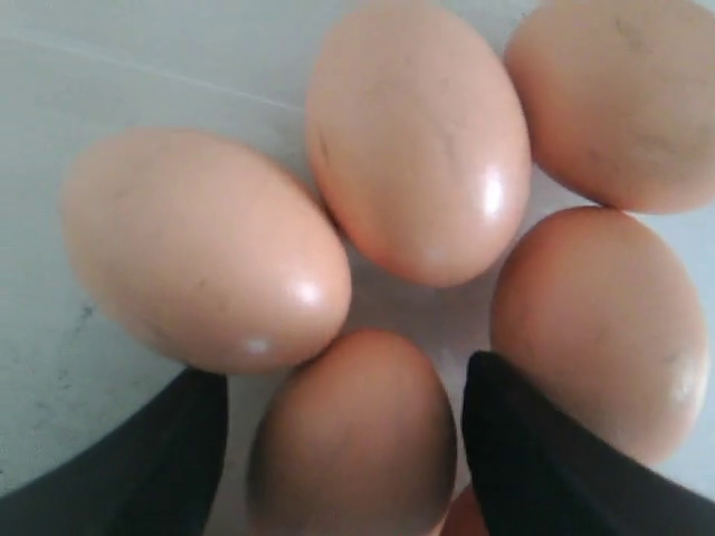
Q: How far is pixel 121,185 from where the picture was taken in millimeters? No need to be exact. Number only.
A: 86
Q: Of pixel 260,400 and pixel 199,214, is the latter farther from the camera? Write 1 for yes and 0 for no.
A: 0
Q: Does pixel 24,477 sit beyond the 60 millimetres mark from the camera? Write 1 for yes and 0 for no.
A: 1
Q: Of pixel 140,289 and pixel 73,509, which is a longer way from the camera?
A: pixel 140,289
